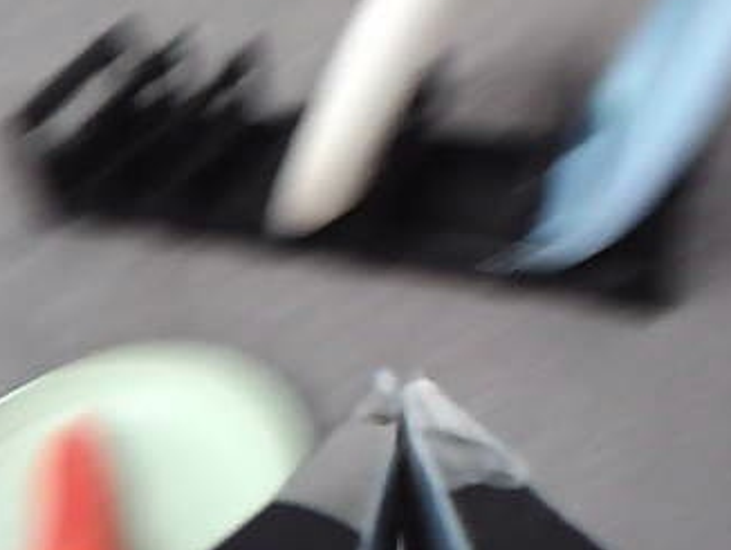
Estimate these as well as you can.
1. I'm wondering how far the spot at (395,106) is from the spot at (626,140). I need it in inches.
around 4.6 inches
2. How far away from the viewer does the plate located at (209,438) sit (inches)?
around 20.0 inches
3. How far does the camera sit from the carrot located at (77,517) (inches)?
around 17.8 inches
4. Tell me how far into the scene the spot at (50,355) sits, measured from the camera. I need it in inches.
around 22.6 inches
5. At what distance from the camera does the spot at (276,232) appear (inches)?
around 23.5 inches
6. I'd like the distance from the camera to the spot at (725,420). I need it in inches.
around 18.6 inches
